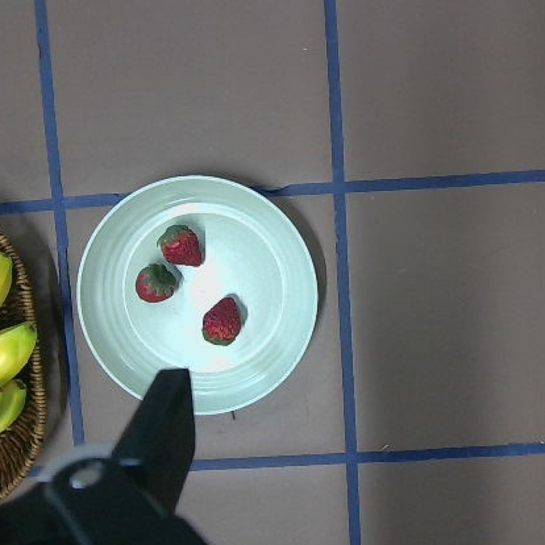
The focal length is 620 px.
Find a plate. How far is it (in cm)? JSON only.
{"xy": [112, 313], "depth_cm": 51.4}
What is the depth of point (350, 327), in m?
0.527
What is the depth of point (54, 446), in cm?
54.0
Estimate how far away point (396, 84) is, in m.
0.506
